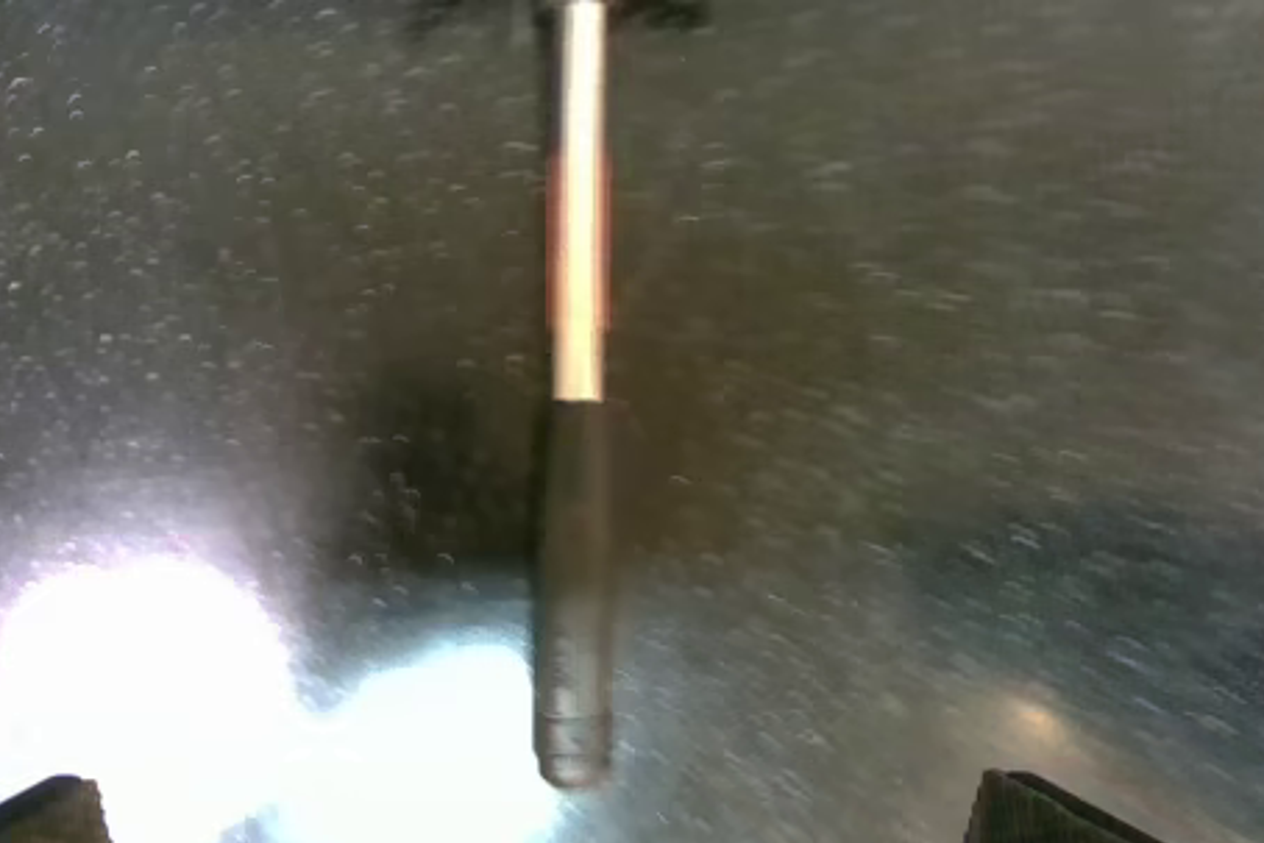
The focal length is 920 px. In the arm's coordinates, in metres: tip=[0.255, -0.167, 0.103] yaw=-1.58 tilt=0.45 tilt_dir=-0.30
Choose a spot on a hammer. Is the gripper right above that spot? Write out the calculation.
Hammer: at (569, 530)
Spot straight below the gripper: (483, 619)
Offset right in the image ~ 0.017 m
Offset up in the image ~ 0.020 m
Image right, in the arm's axes = (cos(yaw), sin(yaw)) = (cos(-1.58), sin(-1.58)) = (-0.009, -1.000)
Image up, in the arm's axes = (-sin(yaw), cos(yaw)) = (1.000, -0.009)
Move = offset right * image right + offset up * image up = 0.017 * (-0.009, -1.000) + 0.020 * (1.000, -0.009) = (0.020, -0.017) m
Goal = tip + move = (0.255, -0.167) + (0.020, -0.017) = (0.275, -0.184) m
Length of the move = sqrt(0.020**2 + (-0.017)**2) = 0.026 m
Lined up (within 0.02 m)? 0.026 >= 0.02, so no
